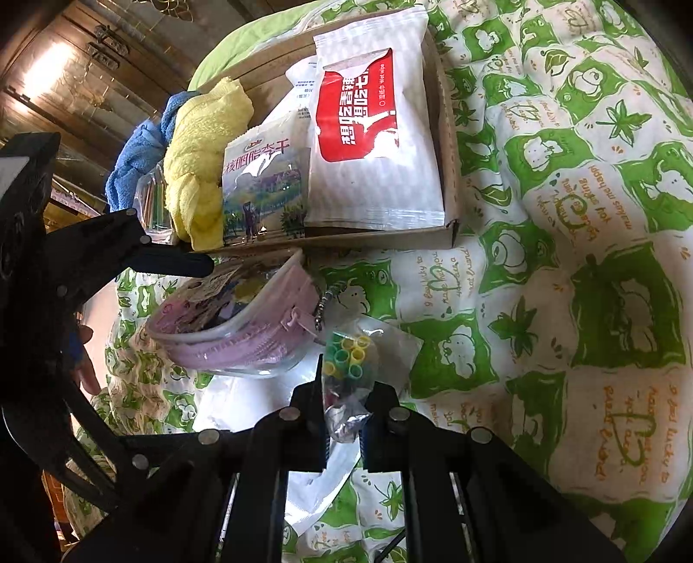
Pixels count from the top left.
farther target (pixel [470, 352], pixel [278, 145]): Pixel [278, 145]
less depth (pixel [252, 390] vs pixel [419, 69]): Pixel [419, 69]
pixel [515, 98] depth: 10cm
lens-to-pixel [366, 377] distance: 10cm
